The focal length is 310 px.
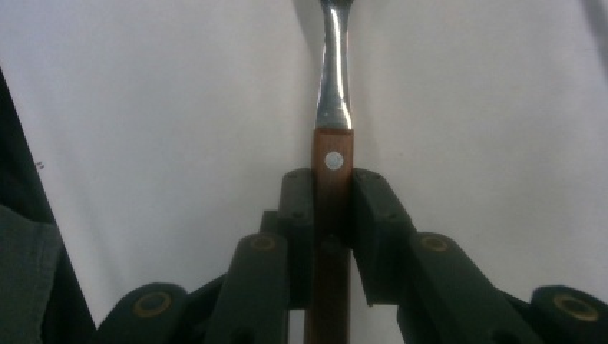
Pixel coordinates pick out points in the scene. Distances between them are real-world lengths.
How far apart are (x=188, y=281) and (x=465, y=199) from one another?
0.116m

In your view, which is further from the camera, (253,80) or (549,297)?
(253,80)

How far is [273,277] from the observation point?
0.182ft

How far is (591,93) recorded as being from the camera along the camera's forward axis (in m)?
0.124

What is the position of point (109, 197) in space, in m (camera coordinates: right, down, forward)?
(-0.077, 0.010, 0.124)

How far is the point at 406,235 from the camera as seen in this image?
6.9cm

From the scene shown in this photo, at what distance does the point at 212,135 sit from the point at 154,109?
0.083 ft

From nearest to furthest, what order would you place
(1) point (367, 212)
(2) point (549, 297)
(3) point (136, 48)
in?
(2) point (549, 297), (1) point (367, 212), (3) point (136, 48)

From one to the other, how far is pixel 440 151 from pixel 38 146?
0.160 m

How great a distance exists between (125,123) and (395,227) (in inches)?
4.35

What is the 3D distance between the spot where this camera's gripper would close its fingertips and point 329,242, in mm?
27

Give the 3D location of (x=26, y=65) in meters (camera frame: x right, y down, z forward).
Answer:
(-0.109, -0.042, 0.122)

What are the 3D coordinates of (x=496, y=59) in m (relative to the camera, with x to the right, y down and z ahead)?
(0.077, -0.045, 0.123)

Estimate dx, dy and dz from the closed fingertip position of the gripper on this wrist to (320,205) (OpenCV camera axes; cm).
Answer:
(-0.4, 0.3, -2.3)

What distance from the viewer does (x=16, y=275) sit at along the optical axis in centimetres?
16.2

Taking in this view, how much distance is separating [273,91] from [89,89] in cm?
7.3

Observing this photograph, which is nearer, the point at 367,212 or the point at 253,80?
the point at 367,212

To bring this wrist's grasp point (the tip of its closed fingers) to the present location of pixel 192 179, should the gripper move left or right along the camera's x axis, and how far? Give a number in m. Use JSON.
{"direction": "left", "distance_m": 0.053}

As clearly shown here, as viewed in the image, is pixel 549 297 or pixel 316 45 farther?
pixel 316 45

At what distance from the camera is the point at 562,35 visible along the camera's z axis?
123 mm

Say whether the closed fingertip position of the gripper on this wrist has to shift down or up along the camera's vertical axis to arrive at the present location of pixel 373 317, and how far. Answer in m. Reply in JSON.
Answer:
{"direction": "down", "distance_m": 0.051}

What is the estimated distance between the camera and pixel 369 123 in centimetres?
12.3

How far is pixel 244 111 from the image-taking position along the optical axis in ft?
0.404

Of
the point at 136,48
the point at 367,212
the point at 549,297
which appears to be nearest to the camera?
the point at 549,297

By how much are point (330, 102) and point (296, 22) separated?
51mm

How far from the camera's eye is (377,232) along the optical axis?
0.069 meters

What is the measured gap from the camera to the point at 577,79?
124 millimetres
